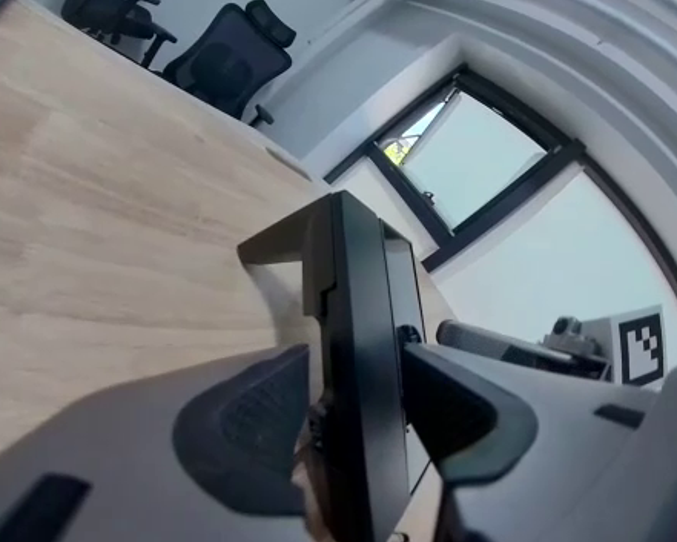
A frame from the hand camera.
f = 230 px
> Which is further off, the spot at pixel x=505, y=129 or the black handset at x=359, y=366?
spot at pixel x=505, y=129
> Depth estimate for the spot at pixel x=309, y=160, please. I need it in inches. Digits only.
51.1
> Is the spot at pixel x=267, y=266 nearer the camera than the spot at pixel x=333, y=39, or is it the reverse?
spot at pixel x=267, y=266
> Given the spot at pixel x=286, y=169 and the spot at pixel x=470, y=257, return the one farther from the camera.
spot at pixel x=470, y=257
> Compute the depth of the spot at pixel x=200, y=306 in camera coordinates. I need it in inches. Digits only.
4.9
